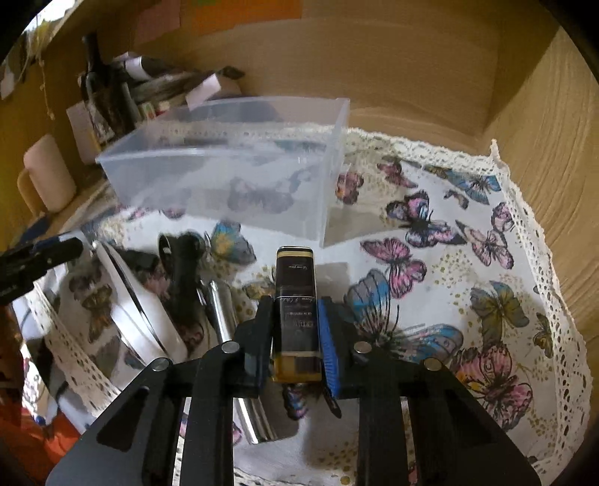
How far does the camera sit from the spot at pixel (x=109, y=170)?
[A] 10 cm [B] 19 cm
B
Say the depth of the silver pen @ (x=225, y=310).
[A] 55 cm [B] 13 cm [C] 21 cm [D] 34 cm
B
Guess how far the spot at pixel (x=298, y=102) is from the lens.
[A] 24 cm [B] 45 cm
A
Between the spot at pixel (x=320, y=284) and the spot at pixel (x=219, y=423), which is at greater depth?
[A] the spot at pixel (x=320, y=284) [B] the spot at pixel (x=219, y=423)
A
